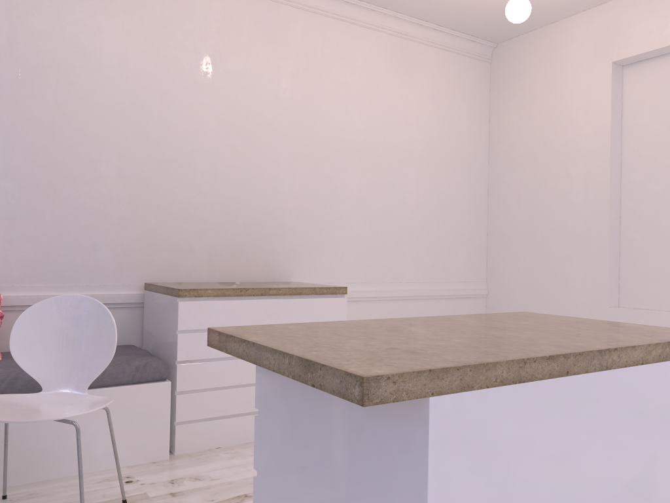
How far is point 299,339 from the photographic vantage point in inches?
49.0

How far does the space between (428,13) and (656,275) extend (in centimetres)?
257

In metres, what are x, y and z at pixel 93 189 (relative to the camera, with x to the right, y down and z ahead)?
(-1.41, -0.36, 3.38)

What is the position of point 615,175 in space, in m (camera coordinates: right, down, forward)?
(2.05, -0.56, 4.24)

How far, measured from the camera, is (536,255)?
15.5 feet

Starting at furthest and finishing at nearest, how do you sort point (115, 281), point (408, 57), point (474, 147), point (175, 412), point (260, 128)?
point (474, 147)
point (408, 57)
point (260, 128)
point (115, 281)
point (175, 412)

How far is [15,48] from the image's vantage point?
3164 millimetres

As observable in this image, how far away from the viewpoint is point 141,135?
11.6ft

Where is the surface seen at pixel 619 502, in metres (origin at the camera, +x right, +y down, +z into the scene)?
(0.60, 0.53, 1.23)

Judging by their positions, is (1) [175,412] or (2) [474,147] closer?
(1) [175,412]

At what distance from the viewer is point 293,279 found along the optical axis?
162 inches

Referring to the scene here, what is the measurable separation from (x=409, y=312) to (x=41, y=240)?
272cm

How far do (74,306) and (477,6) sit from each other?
3.57 m

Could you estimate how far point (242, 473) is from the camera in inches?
107

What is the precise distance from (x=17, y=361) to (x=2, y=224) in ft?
3.66

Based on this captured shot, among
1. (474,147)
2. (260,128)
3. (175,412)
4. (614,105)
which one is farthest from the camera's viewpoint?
(474,147)

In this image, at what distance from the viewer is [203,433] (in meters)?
3.03

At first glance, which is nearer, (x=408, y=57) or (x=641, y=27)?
(x=641, y=27)

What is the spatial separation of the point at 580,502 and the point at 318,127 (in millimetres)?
3418

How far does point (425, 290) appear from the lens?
475 centimetres

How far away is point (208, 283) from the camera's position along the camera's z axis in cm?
351

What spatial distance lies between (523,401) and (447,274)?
3.90m

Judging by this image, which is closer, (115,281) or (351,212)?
(115,281)
